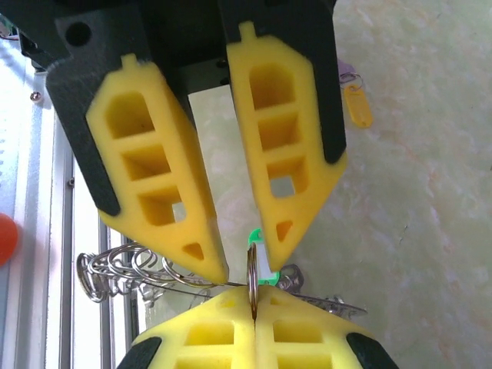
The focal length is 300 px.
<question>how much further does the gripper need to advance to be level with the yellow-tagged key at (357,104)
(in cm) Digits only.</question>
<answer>23.7</answer>
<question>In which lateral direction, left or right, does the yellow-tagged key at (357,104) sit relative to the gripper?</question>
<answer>right</answer>
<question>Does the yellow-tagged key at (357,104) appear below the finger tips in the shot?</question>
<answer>no</answer>
